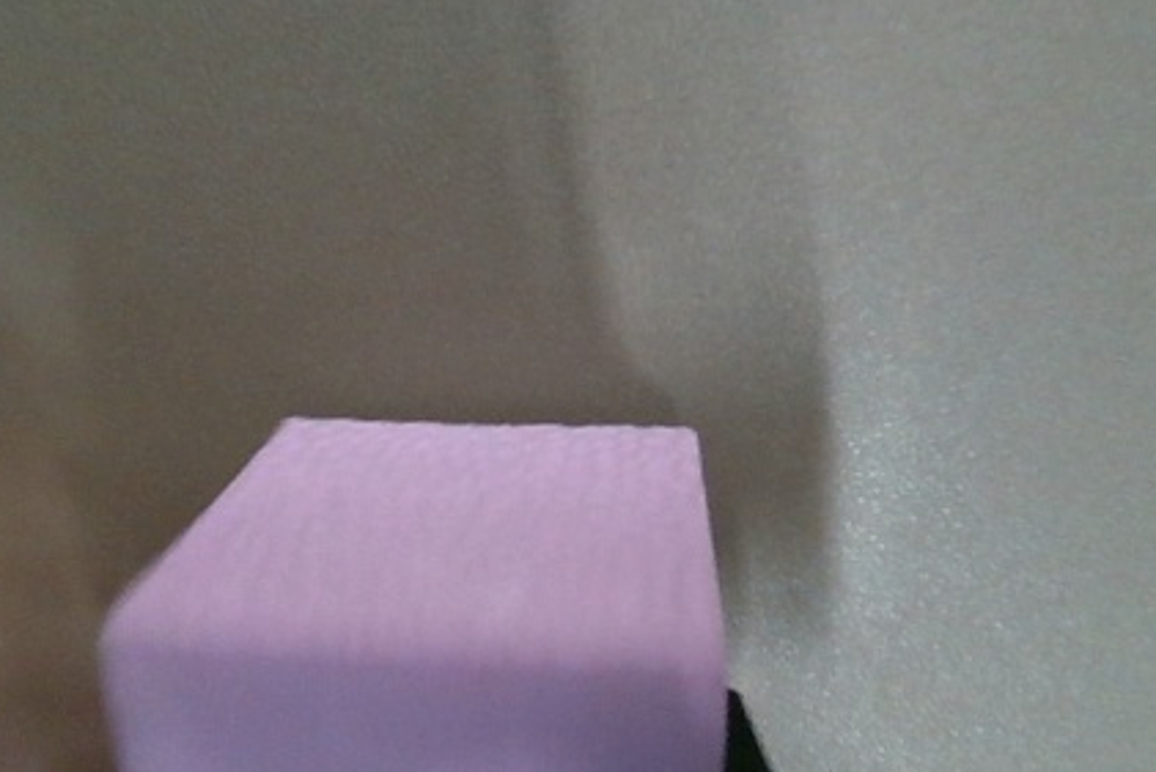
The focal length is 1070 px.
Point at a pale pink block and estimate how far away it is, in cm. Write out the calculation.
Pixel: (413, 682)
Opposite edges: (111, 710), (723, 710)
Apparent size = 723 − 111 = 612 px
Actual size ≈ 6.1 cm
Depth = focal length × actual size / apparent size = 1070 × 6.1 / 612 = 10.7 cm
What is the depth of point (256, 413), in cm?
16.3
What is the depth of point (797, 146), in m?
0.151
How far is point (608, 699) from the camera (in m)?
0.102
